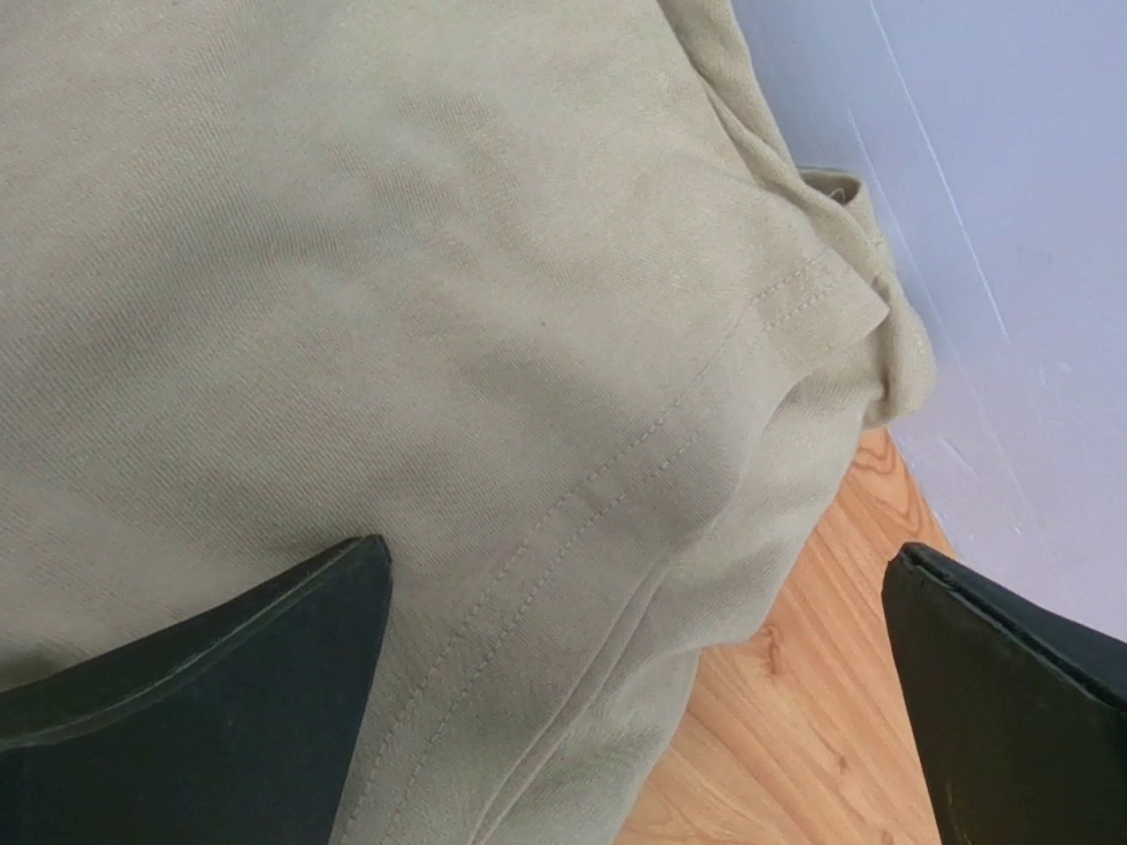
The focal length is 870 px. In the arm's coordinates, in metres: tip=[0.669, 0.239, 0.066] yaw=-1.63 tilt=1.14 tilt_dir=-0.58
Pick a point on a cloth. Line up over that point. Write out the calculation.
Cloth: pixel (291, 264)
Spot straight below the gripper: (534, 551)
Offset right in the picture ≈ -0.047 m
Offset up in the picture ≈ 0.048 m
Picture right, in the arm's axes = (cos(yaw), sin(yaw)) = (cos(-1.63), sin(-1.63)) = (-0.059, -0.998)
Picture up, in the arm's axes = (-sin(yaw), cos(yaw)) = (0.998, -0.059)
Move = offset right × picture right + offset up × picture up = -0.047 × (-0.059, -0.998) + 0.048 × (0.998, -0.059) = (0.051, 0.044) m
Goal = tip + move = (0.669, 0.239) + (0.051, 0.044) = (0.720, 0.283) m
Distance to move = √(0.051² + 0.044²) = 0.067 m
Lined up before the move (within 0.02 m)? 0.067 ≥ 0.02, so no
